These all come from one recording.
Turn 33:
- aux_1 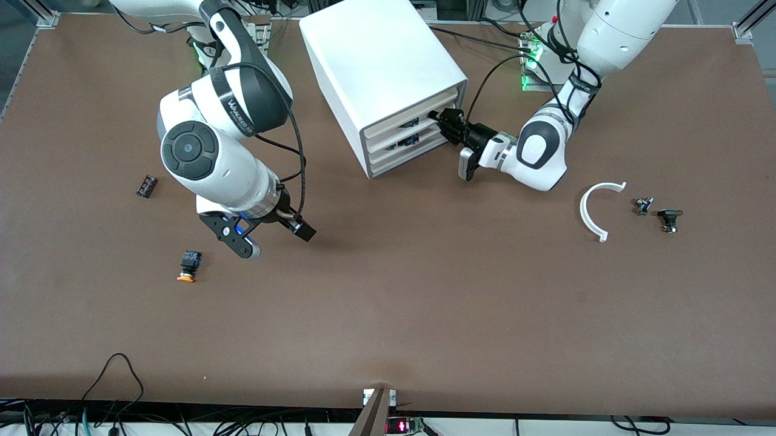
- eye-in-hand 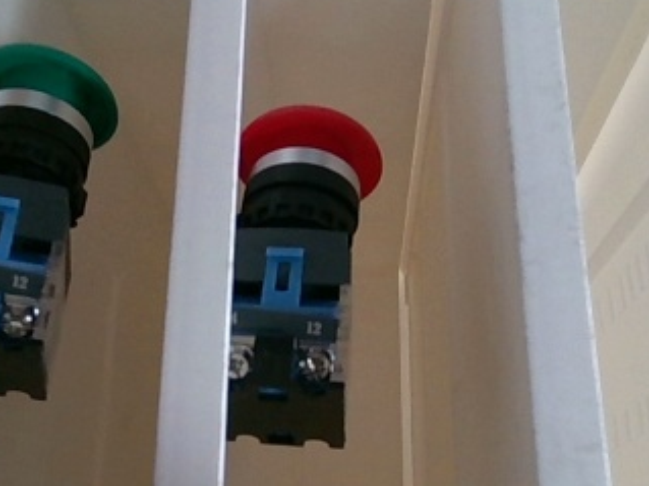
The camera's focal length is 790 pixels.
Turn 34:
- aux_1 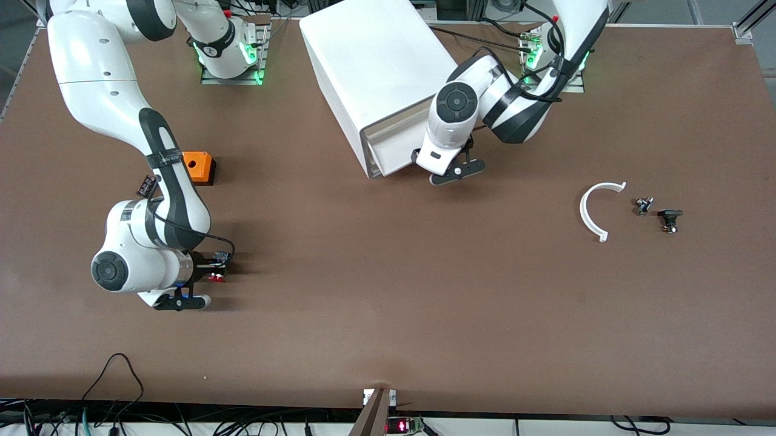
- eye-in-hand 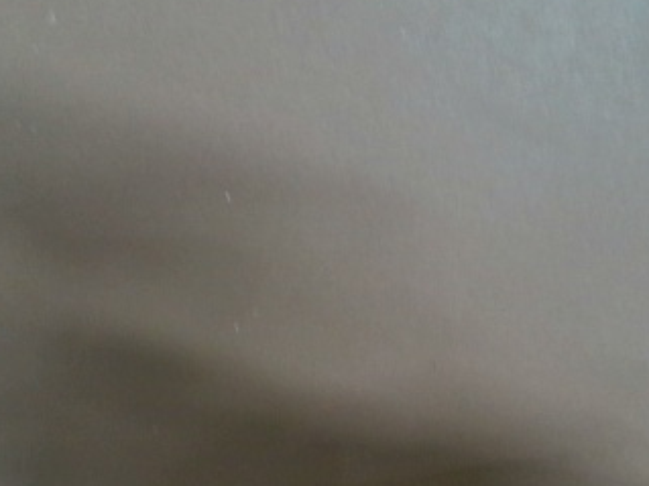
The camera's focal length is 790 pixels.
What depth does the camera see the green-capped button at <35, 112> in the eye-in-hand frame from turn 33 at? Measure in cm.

The depth is 17.0 centimeters.

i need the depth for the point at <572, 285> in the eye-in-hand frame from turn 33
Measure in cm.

14.7 centimeters or so.

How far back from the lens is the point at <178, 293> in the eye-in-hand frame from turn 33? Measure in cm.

Its depth is about 14.3 centimeters.

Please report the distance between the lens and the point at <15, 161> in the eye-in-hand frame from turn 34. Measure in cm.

Close to 25.4 centimeters.

